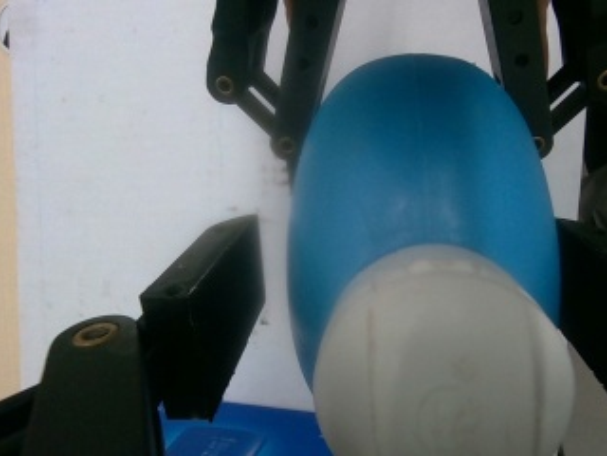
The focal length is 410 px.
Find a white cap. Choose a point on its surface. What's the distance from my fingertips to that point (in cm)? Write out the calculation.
Where the fingertips would meet: pixel (395, 255), depth ≈ 11.4 cm
White cap: pixel (442, 380), depth ≈ 4.4 cm
Forward = object depth − fingertip depth = 4.4 − 11.4 = -7.0 cm
Right of the fingertips ≈ -0.1 cm
Down from the fingertips ≈ 0.9 cm
Straight-line distance = √(forward² + right² + down²) = √((-7.0)² + (-0.1)² + 0.9²) = 7.1 cm
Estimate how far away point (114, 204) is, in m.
0.37
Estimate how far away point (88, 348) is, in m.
0.06
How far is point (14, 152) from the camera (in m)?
0.38
